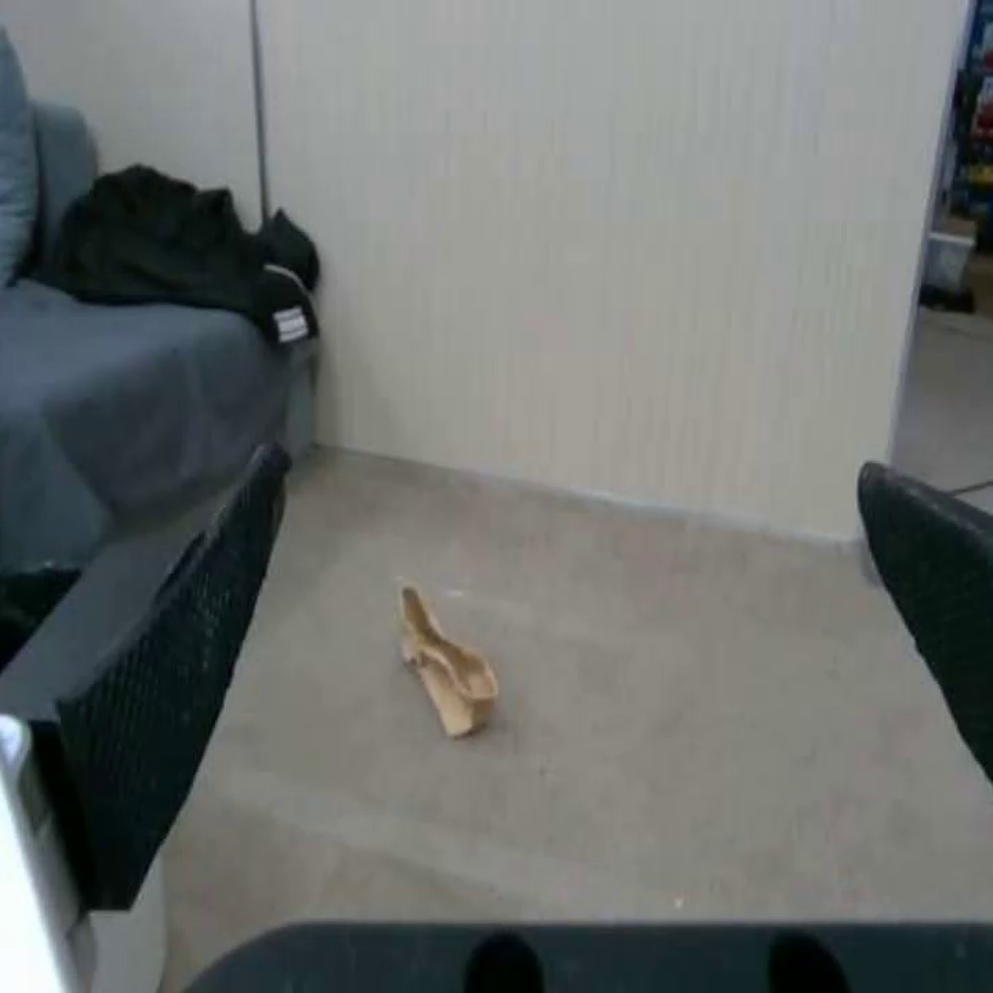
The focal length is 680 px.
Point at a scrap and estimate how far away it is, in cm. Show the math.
Pixel: (448, 680)
Edge pixels: (403, 585), (483, 725)
Size in pixels = sqrt((483 - 403)**2 + (725 - 585)**2) = 161 px
Real size ~ 20.2 cm
Depth = focal length * real size / size in pixels = 680 * 20.2 / 161 = 85.3 cm
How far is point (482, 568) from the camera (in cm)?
118.3
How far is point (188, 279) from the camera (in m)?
1.282
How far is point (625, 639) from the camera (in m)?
1.041
